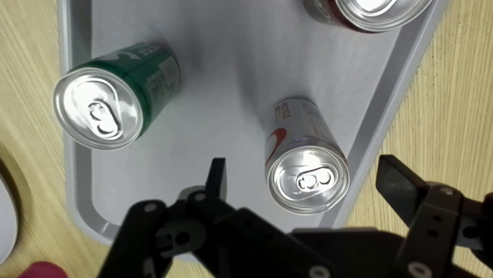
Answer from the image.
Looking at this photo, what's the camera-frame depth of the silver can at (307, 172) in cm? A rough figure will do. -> 18 cm
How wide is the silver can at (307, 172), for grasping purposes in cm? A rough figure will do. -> 5 cm
